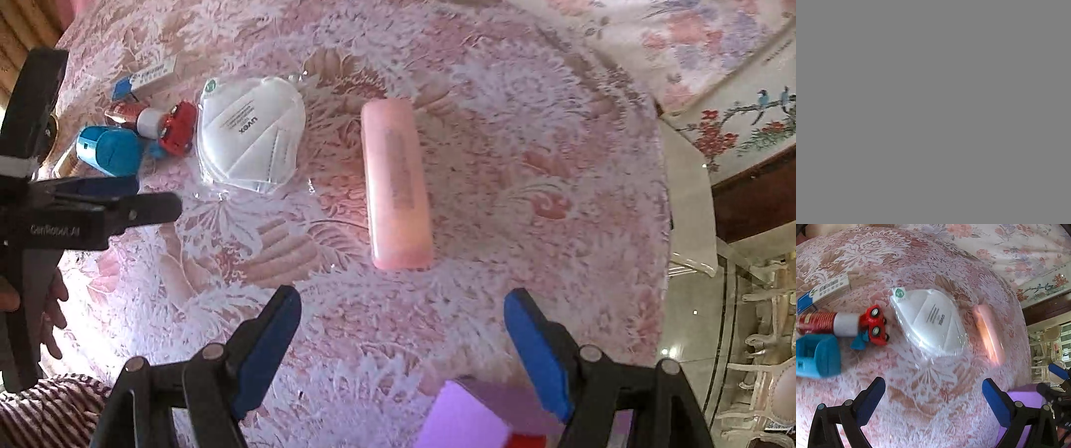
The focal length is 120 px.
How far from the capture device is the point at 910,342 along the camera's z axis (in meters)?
0.176

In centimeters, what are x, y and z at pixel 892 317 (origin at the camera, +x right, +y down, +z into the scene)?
(-6.4, -2.9, 17.4)

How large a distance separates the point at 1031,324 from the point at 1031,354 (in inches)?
34.96

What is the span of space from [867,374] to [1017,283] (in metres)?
1.128

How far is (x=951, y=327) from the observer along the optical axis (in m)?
0.182

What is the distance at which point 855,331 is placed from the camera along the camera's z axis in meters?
0.128

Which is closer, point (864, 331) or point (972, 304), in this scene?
point (864, 331)

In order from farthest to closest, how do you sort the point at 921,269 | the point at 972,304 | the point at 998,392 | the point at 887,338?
1. the point at 972,304
2. the point at 921,269
3. the point at 887,338
4. the point at 998,392

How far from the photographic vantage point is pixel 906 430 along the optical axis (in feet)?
0.439

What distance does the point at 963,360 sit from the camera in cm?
21.2

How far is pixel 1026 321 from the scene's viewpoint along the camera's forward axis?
1.712 metres

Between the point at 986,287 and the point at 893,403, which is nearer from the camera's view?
the point at 893,403

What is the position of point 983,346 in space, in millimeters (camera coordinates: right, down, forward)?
(114, 23, 248)

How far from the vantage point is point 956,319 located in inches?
7.57

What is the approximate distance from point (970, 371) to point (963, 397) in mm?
52

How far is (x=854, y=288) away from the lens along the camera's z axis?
157mm

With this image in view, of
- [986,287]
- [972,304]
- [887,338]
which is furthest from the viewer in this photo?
[986,287]

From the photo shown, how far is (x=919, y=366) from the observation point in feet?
0.565

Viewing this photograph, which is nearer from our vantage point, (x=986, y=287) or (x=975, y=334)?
(x=975, y=334)

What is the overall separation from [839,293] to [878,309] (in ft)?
0.295

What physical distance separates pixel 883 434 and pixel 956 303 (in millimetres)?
281

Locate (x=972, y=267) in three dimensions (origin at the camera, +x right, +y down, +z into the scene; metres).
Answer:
(0.132, -0.237, 0.332)
